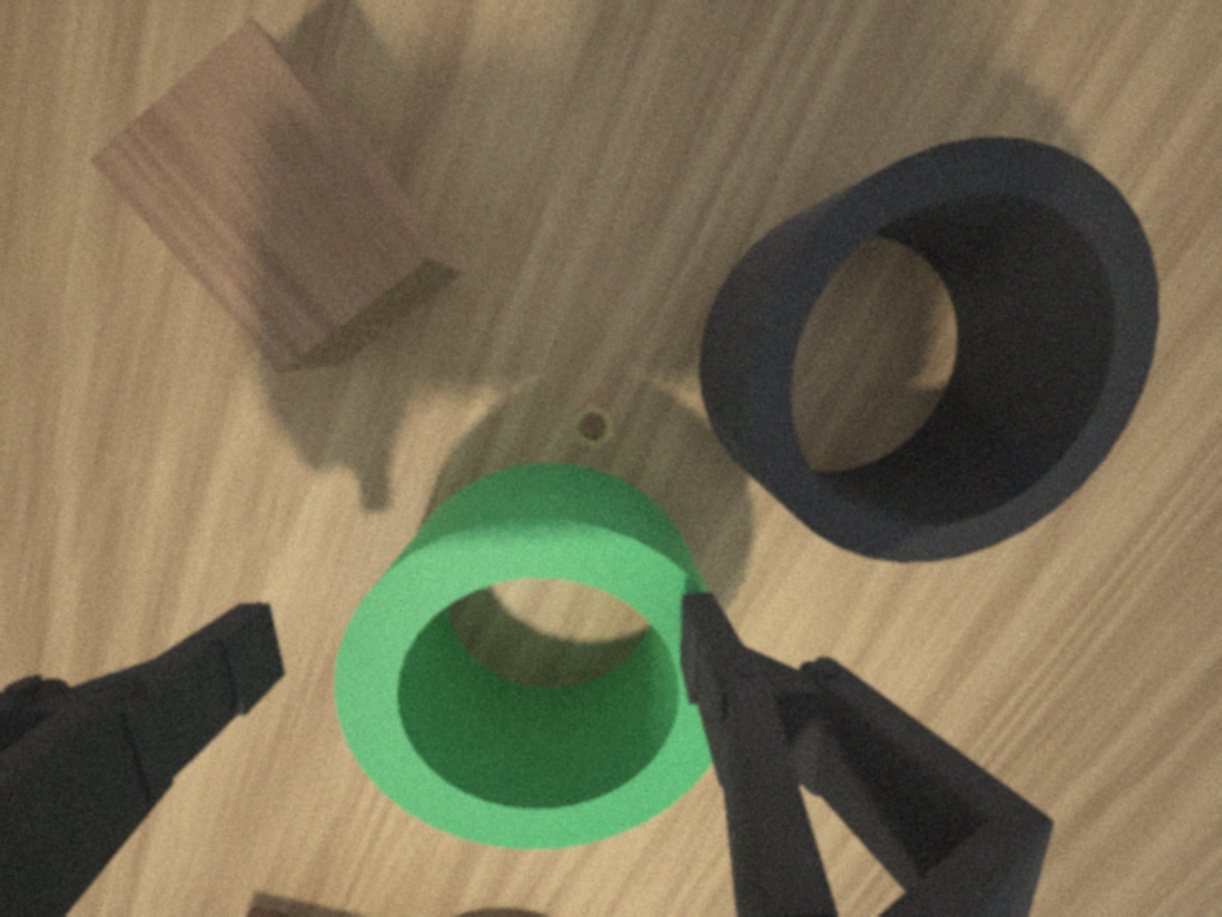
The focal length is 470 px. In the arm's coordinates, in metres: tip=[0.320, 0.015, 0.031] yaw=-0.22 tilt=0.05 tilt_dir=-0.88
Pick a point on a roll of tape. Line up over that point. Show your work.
Roll of tape: pixel (505, 730)
Spot straight below the gripper: (510, 546)
Error right in the picture ≈ -0.002 m
Error up in the picture ≈ -0.058 m
Picture right, in the arm's axes = (cos(yaw), sin(yaw)) = (cos(-0.22), sin(-0.22)) = (0.976, -0.218)
Picture up, in the arm's axes = (-sin(yaw), cos(yaw)) = (0.218, 0.976)
Move = error right * picture right + error up * picture up = -0.002 * (0.976, -0.218) + (-0.058) * (0.218, 0.976) = (-0.015, -0.056) m
New position = tip + move = (0.320, 0.015) + (-0.015, -0.056) = (0.305, -0.041) m
Length of the move = sqrt((-0.015)^2 + (-0.056)^2) = 0.058 m
Lined up before moving (within 0.02 m)? 0.058 >= 0.02, so no
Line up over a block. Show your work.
Block: pixel (277, 205)
Spot straight below the gripper: (510, 546)
Error right in the picture ≈ -0.039 m
Error up in the picture ≈ 0.102 m
Picture right, in the arm's axes = (cos(yaw), sin(yaw)) = (cos(-0.22), sin(-0.22)) = (0.976, -0.218)
Picture up, in the arm's axes = (-sin(yaw), cos(yaw)) = (0.218, 0.976)
Move = error right * picture right + error up * picture up = -0.039 * (0.976, -0.218) + 0.102 * (0.218, 0.976) = (-0.016, 0.108) m
New position = tip + move = (0.320, 0.015) + (-0.016, 0.108) = (0.304, 0.123) m
Length of the move = sqrt((-0.016)^2 + 0.108^2) = 0.109 m
Lined up before moving (within 0.02 m)? 0.109 >= 0.02, so no
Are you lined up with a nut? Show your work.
Nut: pixel (587, 438)
Spot straight below the gripper: (510, 546)
Error right in the picture ≈ 0.029 m
Error up in the picture ≈ 0.040 m
Picture right, in the arm's axes = (cos(yaw), sin(yaw)) = (cos(-0.22), sin(-0.22)) = (0.976, -0.218)
Picture up, in the arm's axes = (-sin(yaw), cos(yaw)) = (0.218, 0.976)
Move = error right * picture right + error up * picture up = 0.029 * (0.976, -0.218) + 0.040 * (0.218, 0.976) = (0.037, 0.033) m
New position = tip + move = (0.320, 0.015) + (0.037, 0.033) = (0.357, 0.048) m
Length of the move = sqrt(0.037^2 + 0.033^2) = 0.050 m
Lined up (within 0.02 m)? 0.050 >= 0.02, so no
